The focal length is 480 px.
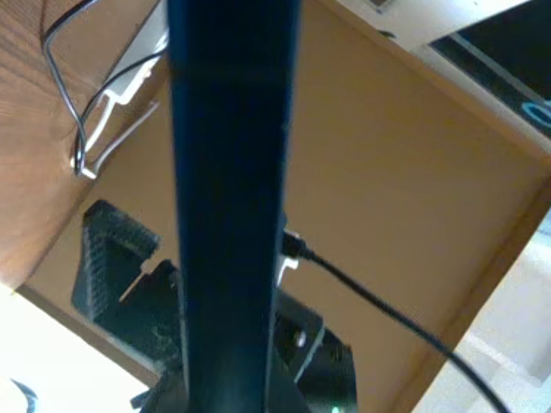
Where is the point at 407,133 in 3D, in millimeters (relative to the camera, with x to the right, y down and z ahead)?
(267, -150, 991)

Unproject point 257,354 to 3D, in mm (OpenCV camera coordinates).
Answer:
(-2, 19, 61)

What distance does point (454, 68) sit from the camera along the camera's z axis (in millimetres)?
997

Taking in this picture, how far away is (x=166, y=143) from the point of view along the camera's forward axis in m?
0.940

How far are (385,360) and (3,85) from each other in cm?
91.7

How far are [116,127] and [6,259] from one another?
0.263 metres

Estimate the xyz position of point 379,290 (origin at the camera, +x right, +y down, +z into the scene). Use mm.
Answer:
(211, 171, 999)

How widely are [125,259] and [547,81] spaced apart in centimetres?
86.1

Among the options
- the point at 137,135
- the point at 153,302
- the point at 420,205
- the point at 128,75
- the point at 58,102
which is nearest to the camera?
the point at 153,302

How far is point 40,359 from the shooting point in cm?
234.4

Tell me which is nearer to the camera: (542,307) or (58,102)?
(58,102)

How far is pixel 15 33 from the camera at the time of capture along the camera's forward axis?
26.8 cm

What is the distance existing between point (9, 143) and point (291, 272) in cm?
67.1

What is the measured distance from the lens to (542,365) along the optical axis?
2.597 m

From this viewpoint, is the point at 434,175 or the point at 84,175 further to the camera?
the point at 434,175

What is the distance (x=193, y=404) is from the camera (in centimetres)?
6.5

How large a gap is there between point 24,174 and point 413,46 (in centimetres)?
77.4

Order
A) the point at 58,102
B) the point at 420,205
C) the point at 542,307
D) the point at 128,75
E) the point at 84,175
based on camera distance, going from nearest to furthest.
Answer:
1. the point at 58,102
2. the point at 128,75
3. the point at 84,175
4. the point at 420,205
5. the point at 542,307

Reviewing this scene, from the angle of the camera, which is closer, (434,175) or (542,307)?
(434,175)

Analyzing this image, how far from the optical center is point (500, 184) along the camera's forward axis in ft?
3.388

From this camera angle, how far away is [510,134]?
40.52 inches

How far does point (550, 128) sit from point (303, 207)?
0.546 metres

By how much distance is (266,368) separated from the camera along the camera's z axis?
0.204ft
